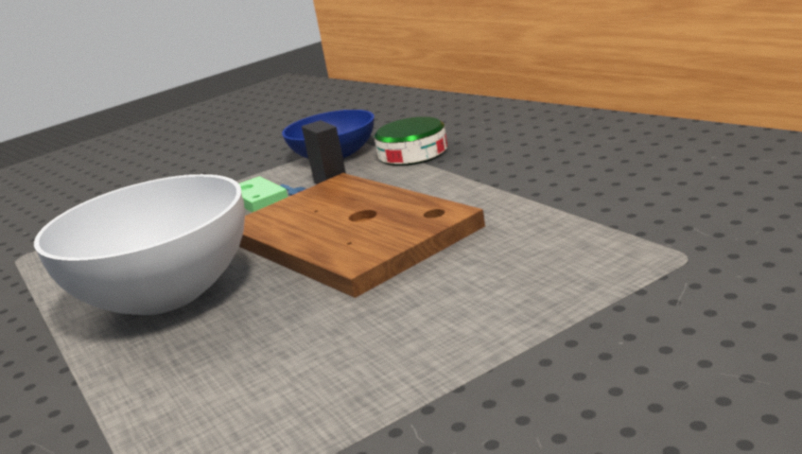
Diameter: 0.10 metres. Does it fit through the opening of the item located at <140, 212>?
yep
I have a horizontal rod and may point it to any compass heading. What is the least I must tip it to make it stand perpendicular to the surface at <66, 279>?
about 10°
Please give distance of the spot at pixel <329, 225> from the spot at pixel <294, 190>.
about 0.17 metres
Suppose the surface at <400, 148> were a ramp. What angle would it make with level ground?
about 90°
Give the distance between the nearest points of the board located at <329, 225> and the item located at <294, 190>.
about 0.03 metres
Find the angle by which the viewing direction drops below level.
about 23°
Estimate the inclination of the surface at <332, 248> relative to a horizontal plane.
about 0°
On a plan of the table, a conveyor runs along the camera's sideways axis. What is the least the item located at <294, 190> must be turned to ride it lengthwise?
about 54°
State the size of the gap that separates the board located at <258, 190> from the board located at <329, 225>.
about 0.03 metres
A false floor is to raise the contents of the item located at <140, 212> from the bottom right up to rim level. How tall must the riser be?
about 0.08 metres
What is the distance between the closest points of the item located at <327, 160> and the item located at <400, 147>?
about 0.06 metres
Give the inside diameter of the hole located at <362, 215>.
about 0.03 metres
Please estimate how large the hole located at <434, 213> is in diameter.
about 0.02 metres
